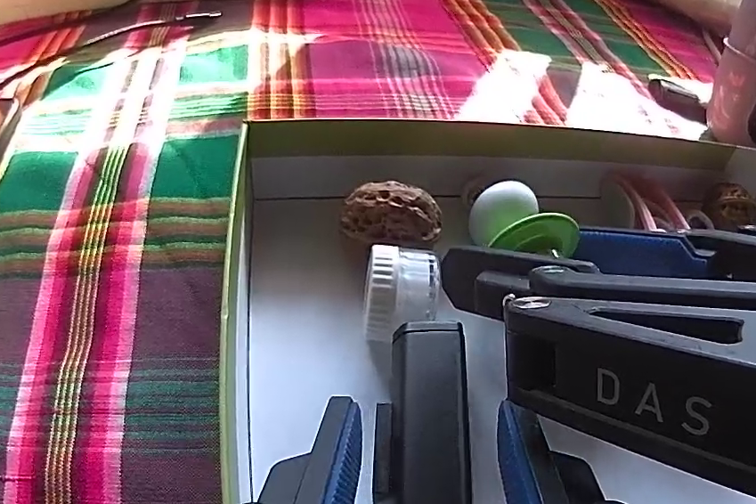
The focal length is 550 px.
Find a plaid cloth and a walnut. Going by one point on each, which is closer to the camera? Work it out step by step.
Plaid cloth: at (64, 404), depth ≈ 13.0 cm
Walnut: at (381, 211), depth ≈ 16.0 cm
Comparison: 13.0 < 16.0
Closer: plaid cloth
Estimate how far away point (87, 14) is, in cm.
27.6
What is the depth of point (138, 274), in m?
0.163
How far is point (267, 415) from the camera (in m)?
0.140
